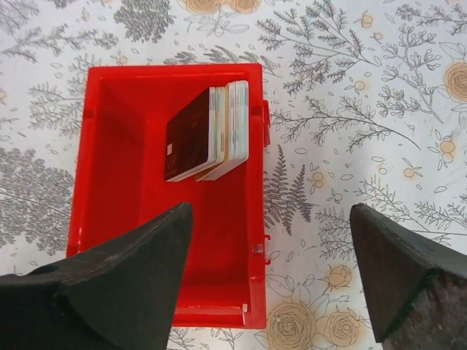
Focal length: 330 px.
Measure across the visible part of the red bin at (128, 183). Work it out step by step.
Real span: about 11.9 cm
Edges: (74, 190), (263, 196)
Apparent span = sqrt((263 - 74)^2 + (196 - 190)^2) = 189 px
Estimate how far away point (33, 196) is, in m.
0.286
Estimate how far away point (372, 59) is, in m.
0.306
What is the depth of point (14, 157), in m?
0.293
